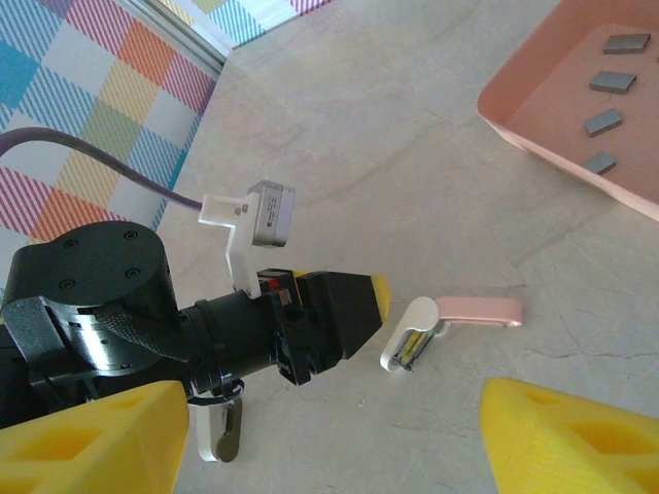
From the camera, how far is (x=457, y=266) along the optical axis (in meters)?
0.33

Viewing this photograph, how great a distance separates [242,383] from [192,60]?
77.0cm

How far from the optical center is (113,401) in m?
0.08

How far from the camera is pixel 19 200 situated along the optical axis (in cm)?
62.8

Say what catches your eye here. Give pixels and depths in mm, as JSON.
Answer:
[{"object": "staples", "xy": [615, 80], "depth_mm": 296}, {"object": "stapler", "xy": [476, 309], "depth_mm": 304}, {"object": "salmon tray", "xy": [525, 124], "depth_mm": 334}]

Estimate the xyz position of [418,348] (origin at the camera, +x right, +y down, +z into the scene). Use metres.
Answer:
(0.074, 0.079, 0.318)

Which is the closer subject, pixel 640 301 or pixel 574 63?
pixel 640 301

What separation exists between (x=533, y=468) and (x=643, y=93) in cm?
32.3

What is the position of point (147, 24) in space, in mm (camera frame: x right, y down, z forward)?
(-336, -426, 761)

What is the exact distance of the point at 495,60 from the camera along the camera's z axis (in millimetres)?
381

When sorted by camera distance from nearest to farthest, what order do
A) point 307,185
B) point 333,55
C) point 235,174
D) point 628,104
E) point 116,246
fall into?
point 116,246 → point 628,104 → point 307,185 → point 333,55 → point 235,174

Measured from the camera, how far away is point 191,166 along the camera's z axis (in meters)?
0.73

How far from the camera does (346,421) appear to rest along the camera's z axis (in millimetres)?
342

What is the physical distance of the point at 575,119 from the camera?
0.31m

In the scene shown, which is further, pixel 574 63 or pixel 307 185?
pixel 307 185

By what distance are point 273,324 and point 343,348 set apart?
0.158 feet

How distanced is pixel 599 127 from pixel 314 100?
0.36 meters

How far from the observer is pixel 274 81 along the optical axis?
64.7 cm
